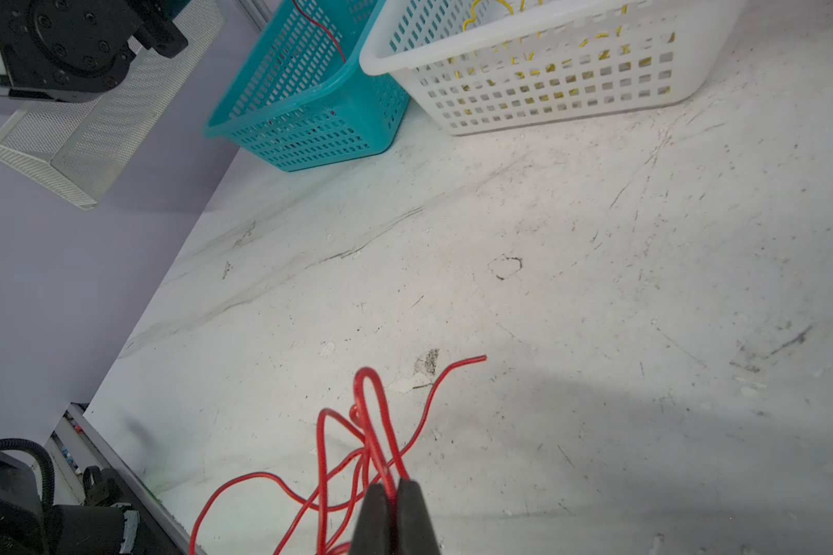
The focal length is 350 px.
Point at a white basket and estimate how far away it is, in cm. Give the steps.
Location: (570, 59)
Edge pixels: (362, 67), (710, 67)
Size in the image = 710 - 362 = 348 px
Physical size ≈ 23.0 cm
Distance = focal length * physical size / size in the image = 350 * 23.0 / 348 = 23.1 cm
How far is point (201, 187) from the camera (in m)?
0.65
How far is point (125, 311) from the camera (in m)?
0.57
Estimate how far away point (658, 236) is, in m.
0.21
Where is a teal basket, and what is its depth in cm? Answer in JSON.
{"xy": [304, 111], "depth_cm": 34.4}
